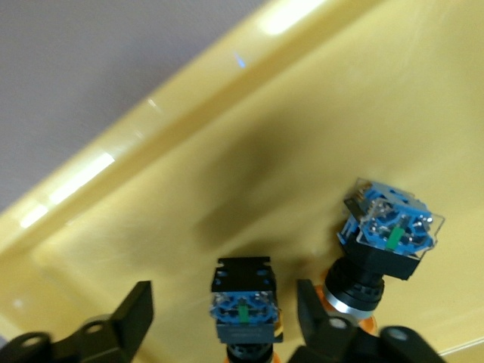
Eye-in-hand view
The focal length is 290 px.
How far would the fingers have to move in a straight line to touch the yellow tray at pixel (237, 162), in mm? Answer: 72mm in a straight line.
